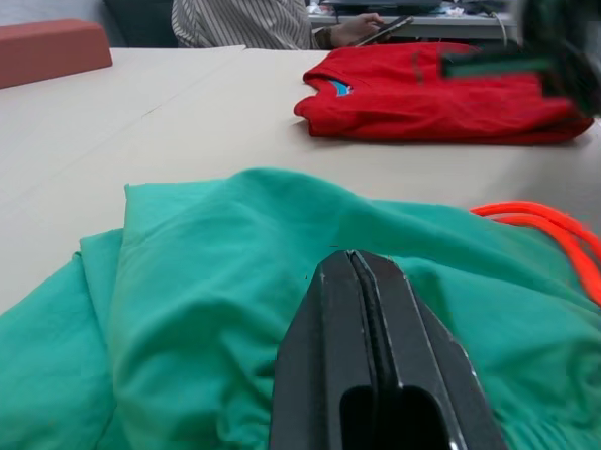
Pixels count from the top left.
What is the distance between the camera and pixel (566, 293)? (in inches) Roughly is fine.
4

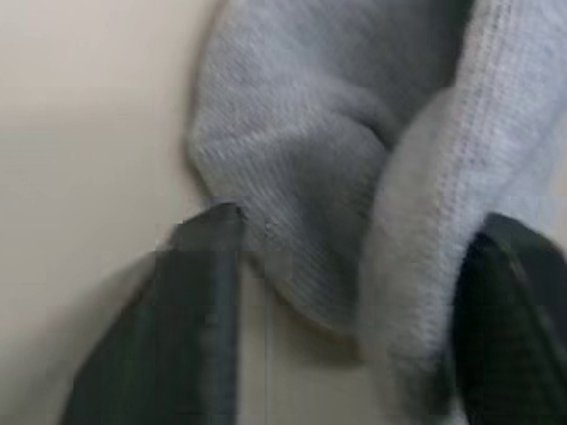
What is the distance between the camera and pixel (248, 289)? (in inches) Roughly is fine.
4

